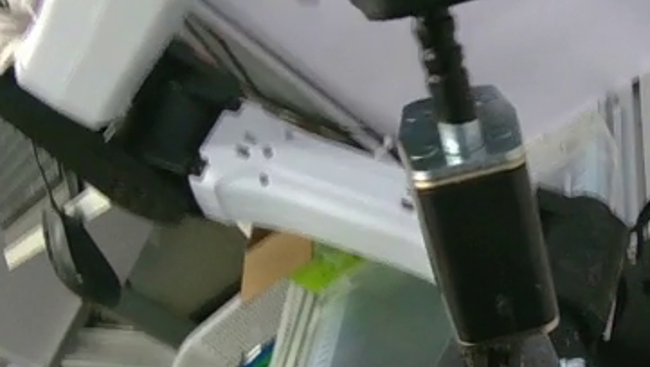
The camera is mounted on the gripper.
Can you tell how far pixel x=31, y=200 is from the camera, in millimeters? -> 872 mm
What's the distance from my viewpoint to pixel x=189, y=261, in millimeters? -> 2818 mm
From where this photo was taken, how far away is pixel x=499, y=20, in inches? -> 28.1 in
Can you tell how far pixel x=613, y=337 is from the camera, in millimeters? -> 465 mm
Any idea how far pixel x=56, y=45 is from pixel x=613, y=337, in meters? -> 0.349 m
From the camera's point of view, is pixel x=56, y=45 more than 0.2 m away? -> yes
